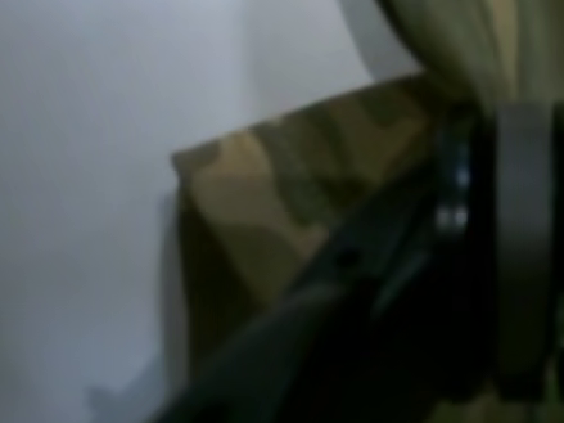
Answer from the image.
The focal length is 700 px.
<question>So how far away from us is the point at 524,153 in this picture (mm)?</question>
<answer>Depth: 95 millimetres.</answer>
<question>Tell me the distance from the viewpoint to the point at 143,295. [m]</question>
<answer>Close to 0.16 metres.</answer>
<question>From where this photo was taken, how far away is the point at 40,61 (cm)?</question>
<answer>I'd say 16 centimetres.</answer>
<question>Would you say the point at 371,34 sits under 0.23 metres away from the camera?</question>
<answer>Yep</answer>
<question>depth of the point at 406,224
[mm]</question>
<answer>Around 91 millimetres.</answer>
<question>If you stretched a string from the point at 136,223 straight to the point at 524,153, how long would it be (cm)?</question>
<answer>Estimated: 9 centimetres.</answer>
